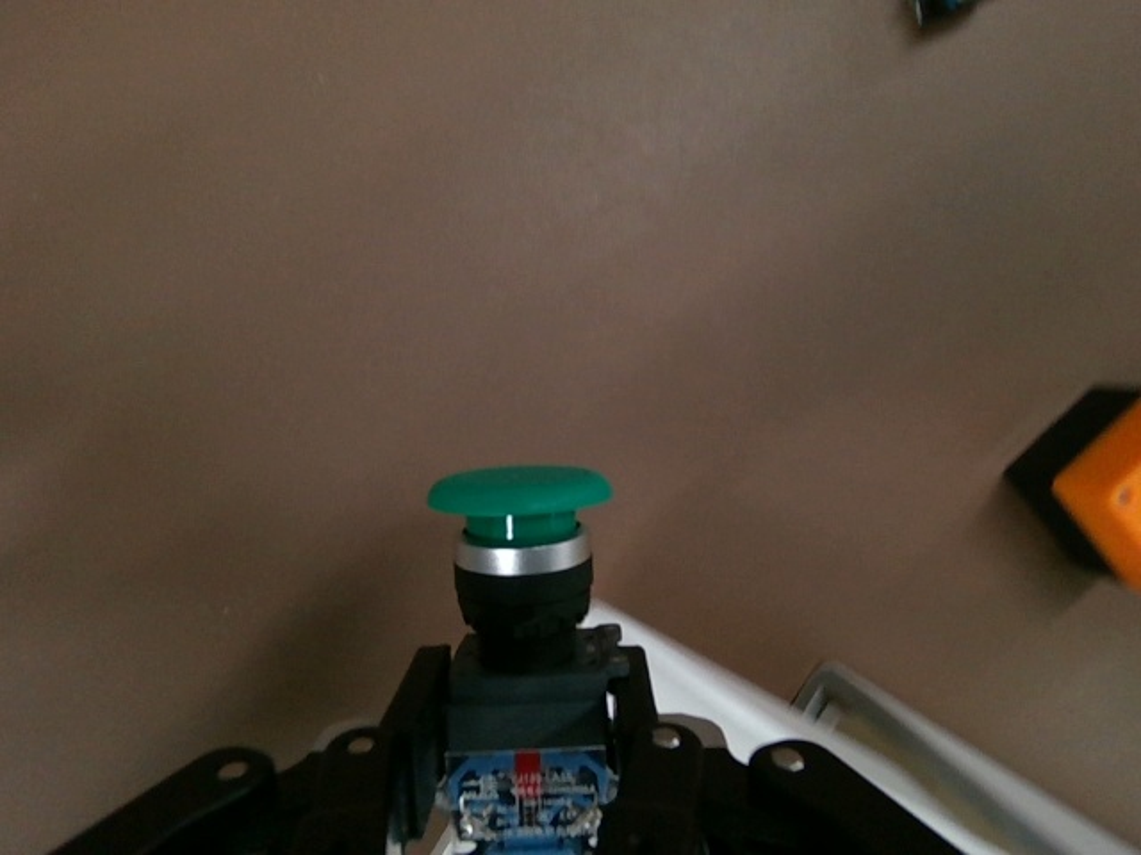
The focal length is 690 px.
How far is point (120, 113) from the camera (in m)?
0.29
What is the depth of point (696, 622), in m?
0.35
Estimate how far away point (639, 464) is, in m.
0.34
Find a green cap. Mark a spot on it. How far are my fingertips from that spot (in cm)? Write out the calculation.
Where the fingertips would meet: at (529, 681), depth ≈ 16.4 cm
Green cap: at (517, 506), depth ≈ 13.3 cm
Forward = object depth - fingertip depth = 13.3 - 16.4 = -3.1 cm
Right of the fingertips ≈ 0.0 cm
Down from the fingertips ≈ -4.5 cm
Total distance = sqrt(forward^2 + right^2 + down^2) = sqrt((-3.1)^2 + 0.0^2 + (-4.5)^2) = 5.5 cm
